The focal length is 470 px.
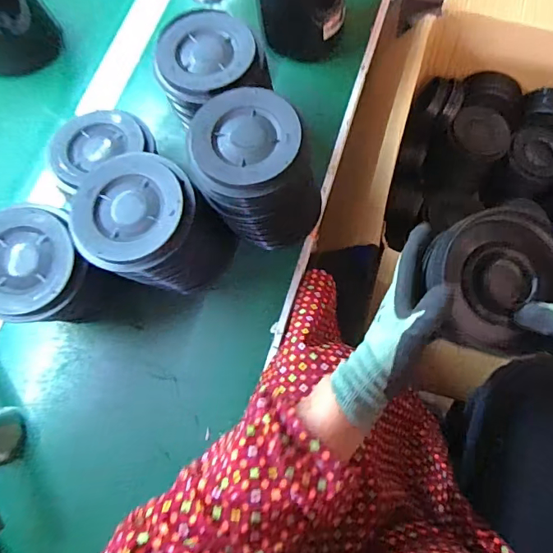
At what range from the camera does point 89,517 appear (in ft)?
1.935

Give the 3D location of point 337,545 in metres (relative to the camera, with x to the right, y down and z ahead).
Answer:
(0.061, 0.242, 0.455)

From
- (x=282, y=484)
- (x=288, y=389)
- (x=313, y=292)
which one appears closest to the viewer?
(x=282, y=484)

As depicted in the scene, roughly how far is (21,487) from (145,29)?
0.624 meters

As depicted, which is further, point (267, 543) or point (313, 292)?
point (313, 292)

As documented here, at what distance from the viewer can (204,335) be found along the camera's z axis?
0.622 m

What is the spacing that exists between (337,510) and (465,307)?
7.87 inches

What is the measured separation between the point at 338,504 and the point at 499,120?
758 mm

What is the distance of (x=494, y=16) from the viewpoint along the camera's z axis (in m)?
0.722

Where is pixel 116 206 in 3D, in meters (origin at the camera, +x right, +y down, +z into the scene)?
(-0.156, -0.074, 0.505)

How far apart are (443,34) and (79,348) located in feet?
2.474

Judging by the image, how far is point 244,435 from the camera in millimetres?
409

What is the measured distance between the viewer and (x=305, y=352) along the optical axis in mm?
514

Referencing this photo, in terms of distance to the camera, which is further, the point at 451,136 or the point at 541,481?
the point at 451,136

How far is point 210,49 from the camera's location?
53.6 centimetres

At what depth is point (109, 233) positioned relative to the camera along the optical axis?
49.2cm

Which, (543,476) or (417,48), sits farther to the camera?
(417,48)

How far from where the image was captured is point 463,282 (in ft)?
1.281

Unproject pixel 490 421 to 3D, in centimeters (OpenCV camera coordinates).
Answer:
(25.9, 17.2, 55.2)

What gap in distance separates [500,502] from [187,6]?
81.5 centimetres

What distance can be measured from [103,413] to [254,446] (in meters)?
0.282

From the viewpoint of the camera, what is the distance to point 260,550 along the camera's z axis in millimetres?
381

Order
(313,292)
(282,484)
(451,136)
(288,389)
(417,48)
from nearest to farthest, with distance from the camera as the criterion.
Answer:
(282,484) → (288,389) → (313,292) → (417,48) → (451,136)
